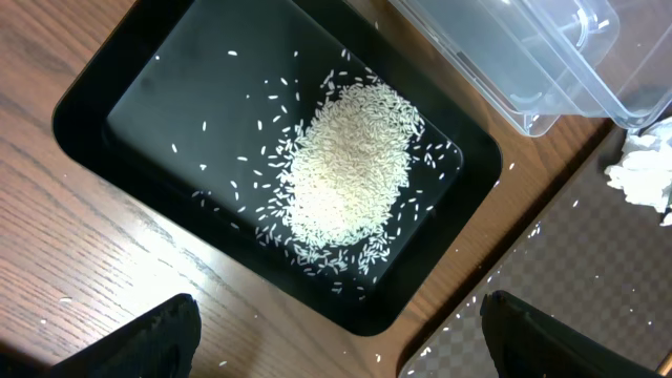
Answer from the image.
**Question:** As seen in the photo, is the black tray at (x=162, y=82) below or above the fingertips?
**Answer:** above

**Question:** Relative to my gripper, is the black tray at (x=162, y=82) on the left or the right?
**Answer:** left

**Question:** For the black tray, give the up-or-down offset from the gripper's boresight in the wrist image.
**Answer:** 3.4 centimetres up

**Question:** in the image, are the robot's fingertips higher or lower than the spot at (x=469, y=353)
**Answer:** higher

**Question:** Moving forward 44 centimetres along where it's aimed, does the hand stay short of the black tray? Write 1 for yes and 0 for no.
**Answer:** 0

